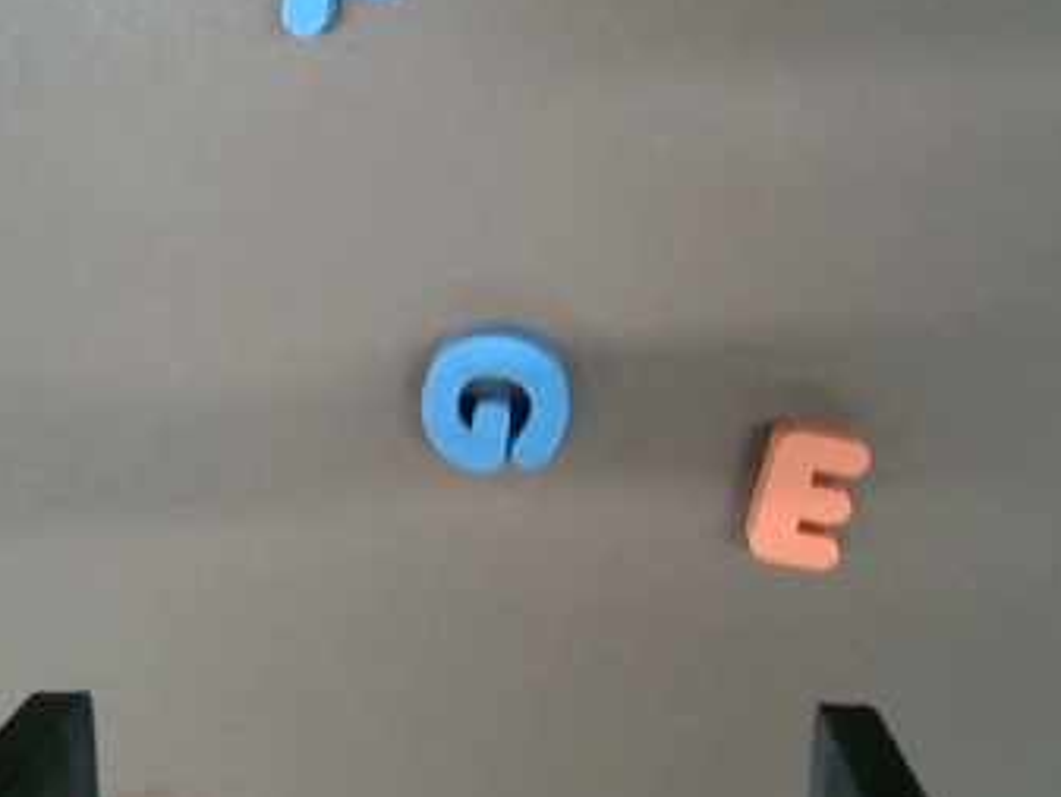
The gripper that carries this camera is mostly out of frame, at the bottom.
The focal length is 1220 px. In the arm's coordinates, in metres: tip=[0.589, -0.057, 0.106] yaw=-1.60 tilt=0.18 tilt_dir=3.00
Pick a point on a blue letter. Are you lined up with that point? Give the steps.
Blue letter: pixel (499, 404)
Spot straight below the gripper: (494, 457)
Error right in the image ~ 0.001 m
Error up in the image ~ 0.012 m
Image right, in the arm's axes = (cos(yaw), sin(yaw)) = (cos(-1.60), sin(-1.60)) = (-0.029, -1.000)
Image up, in the arm's axes = (-sin(yaw), cos(yaw)) = (1.000, -0.029)
Move = error right * image right + error up * image up = 0.001 * (-0.029, -1.000) + 0.012 * (1.000, -0.029) = (0.012, -0.001) m
Goal = tip + move = (0.589, -0.057) + (0.012, -0.001) = (0.601, -0.058) m
Distance to move = sqrt(0.012**2 + (-0.001)**2) = 0.012 m
Lined up (within 0.02 m)? 0.012 < 0.02, so yes
